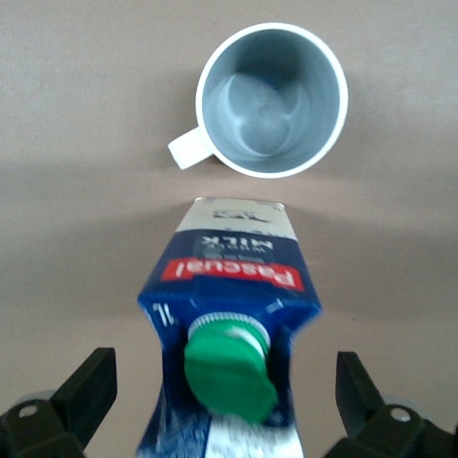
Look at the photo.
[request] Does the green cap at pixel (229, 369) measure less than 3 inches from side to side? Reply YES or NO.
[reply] YES
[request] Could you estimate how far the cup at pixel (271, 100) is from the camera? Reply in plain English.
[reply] About 11.4 inches from the camera.
